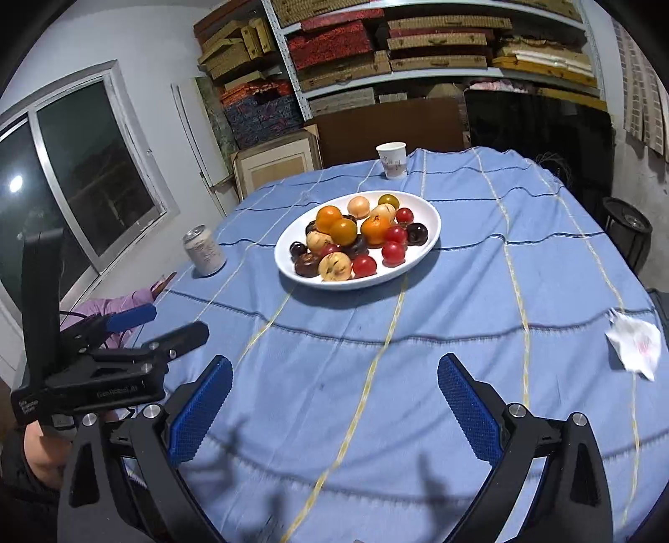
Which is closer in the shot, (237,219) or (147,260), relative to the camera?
(237,219)

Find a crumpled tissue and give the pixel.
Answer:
(636, 342)

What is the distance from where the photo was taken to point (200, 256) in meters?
0.444

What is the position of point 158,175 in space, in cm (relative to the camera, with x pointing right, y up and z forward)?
(-103.8, 64.0, 113.8)

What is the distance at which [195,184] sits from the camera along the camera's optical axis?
4.501ft

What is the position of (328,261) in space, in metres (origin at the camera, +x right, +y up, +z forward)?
(-0.010, 0.029, 0.319)

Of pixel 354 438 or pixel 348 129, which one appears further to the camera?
pixel 348 129

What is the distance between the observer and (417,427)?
185 millimetres

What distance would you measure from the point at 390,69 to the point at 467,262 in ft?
4.294

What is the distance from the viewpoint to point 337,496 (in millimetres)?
151

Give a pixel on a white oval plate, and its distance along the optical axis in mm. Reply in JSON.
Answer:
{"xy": [431, 216], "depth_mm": 364}

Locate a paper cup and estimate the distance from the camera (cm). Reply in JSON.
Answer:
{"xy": [391, 160], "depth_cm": 55.1}

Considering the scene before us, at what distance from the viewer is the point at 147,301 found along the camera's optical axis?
697 millimetres

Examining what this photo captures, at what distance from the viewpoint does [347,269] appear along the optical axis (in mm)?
318

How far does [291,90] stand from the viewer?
130.6cm

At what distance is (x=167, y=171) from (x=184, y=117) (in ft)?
1.277

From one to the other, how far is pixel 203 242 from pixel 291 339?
280 mm

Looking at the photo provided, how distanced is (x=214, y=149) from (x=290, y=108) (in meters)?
0.585

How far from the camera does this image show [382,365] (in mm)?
241

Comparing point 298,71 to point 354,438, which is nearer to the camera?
point 354,438
